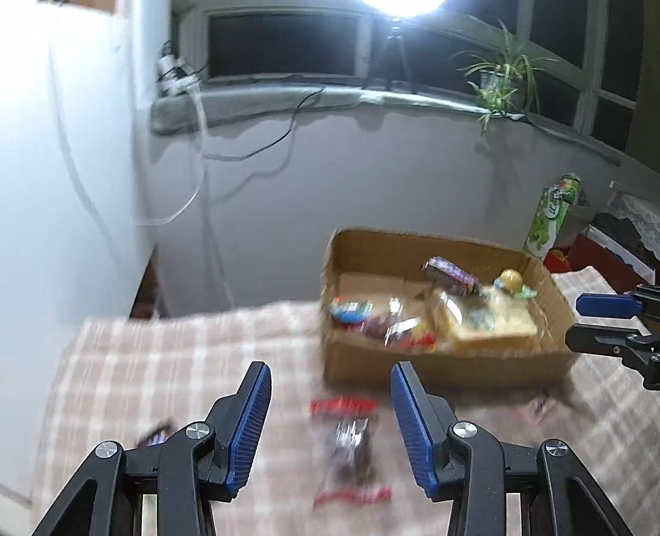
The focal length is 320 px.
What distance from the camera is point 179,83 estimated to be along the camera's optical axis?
56.8 centimetres

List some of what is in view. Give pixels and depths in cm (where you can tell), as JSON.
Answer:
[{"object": "white fridge", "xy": [26, 201]}, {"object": "cardboard box", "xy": [441, 373], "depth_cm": 24.1}, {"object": "plant", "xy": [503, 77], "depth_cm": 59.2}, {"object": "green carton", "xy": [552, 216], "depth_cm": 82.5}]

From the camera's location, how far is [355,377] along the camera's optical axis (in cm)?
25.4

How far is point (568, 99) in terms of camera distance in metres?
1.440

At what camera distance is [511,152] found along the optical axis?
0.746 m

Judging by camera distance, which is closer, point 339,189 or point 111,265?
point 111,265

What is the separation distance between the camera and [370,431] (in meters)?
0.232

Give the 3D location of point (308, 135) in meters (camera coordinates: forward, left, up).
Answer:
(0.629, 0.045, 0.278)

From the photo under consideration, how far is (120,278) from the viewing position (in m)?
0.467

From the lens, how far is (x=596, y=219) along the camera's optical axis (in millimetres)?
840

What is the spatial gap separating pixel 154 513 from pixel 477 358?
276mm

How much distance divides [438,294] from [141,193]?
1.988ft

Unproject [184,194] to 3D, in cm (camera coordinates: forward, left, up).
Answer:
(63.6, 31.7, 16.4)

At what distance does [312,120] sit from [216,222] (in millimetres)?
307

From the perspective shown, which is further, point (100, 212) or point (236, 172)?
point (236, 172)

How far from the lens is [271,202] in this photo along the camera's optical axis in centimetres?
69.7

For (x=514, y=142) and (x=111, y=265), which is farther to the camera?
(x=514, y=142)

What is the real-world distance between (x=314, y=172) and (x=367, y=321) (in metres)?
0.468
